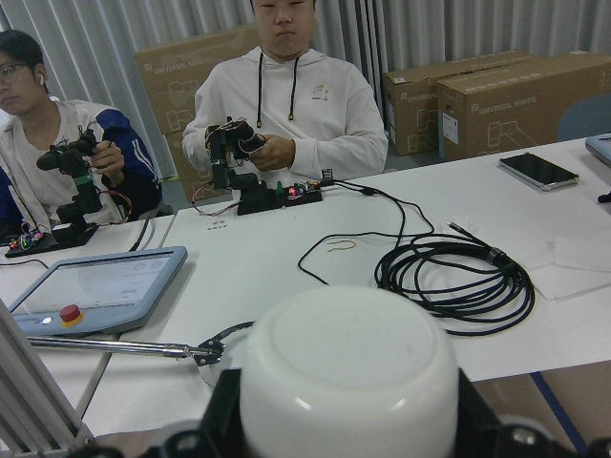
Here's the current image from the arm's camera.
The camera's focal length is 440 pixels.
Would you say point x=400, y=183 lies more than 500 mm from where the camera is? yep
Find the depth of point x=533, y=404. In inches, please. It's about 16.1 in away.
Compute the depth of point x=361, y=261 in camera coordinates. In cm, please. Approximately 78.1 cm.
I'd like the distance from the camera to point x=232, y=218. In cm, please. About 101.4 cm.
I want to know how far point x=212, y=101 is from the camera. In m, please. Depth: 1.329 m.
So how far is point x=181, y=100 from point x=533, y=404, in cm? Around 261.2 cm, point to point.
